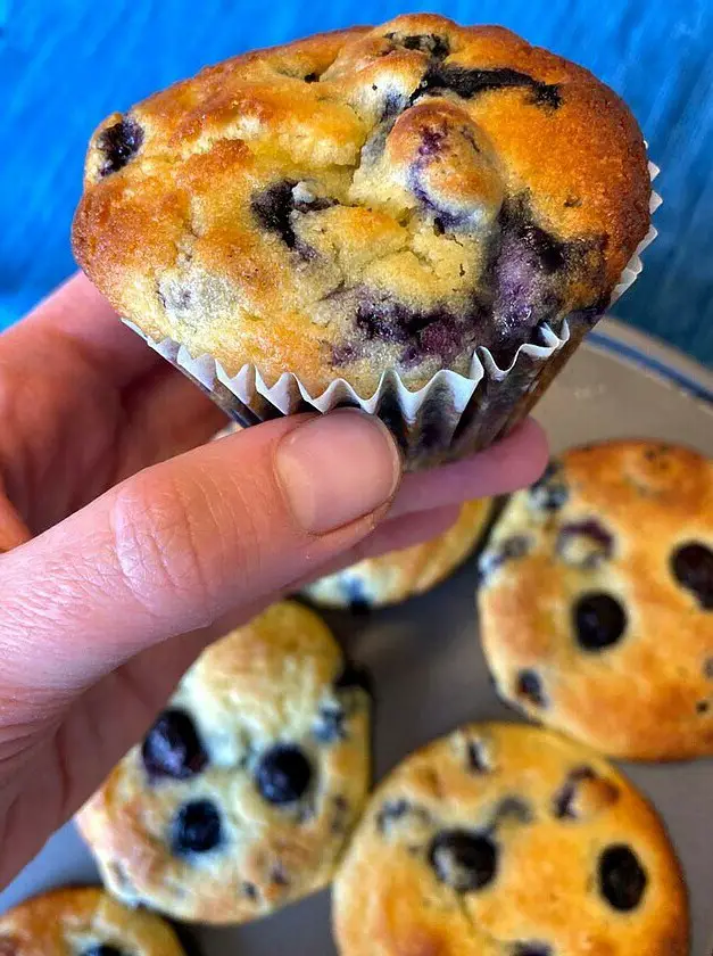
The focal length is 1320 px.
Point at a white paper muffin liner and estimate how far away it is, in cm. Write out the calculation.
Location: (424, 409)
Edges: (229, 413), (633, 281)
Span in the image = √((633 − 229)² + (413 − 281)²) = 425 px
Actual span ≈ 5.5 cm
Distance = focal length × actual span ÷ span in the image = 1320 × 5.5 ÷ 425 = 17.1 cm
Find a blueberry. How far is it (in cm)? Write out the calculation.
Location: (486, 83)
Edges: (423, 76), (558, 90)
Span in the image = √((558 − 423)² + (90 − 76)²) = 136 px
Actual span ≈ 1.7 cm
Distance = focal length × actual span ÷ span in the image = 1320 × 1.7 ÷ 136 = 16.5 cm
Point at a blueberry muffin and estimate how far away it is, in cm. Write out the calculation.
Location: (369, 205)
Edges: (77, 228), (646, 182)
Span in the image = √((646 − 77)² + (228 − 182)²) = 571 px
Actual span ≈ 6.9 cm
Distance = focal length × actual span ÷ span in the image = 1320 × 6.9 ÷ 571 = 16.0 cm
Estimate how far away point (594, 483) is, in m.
0.252
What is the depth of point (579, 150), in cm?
16.0
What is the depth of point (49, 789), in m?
0.215
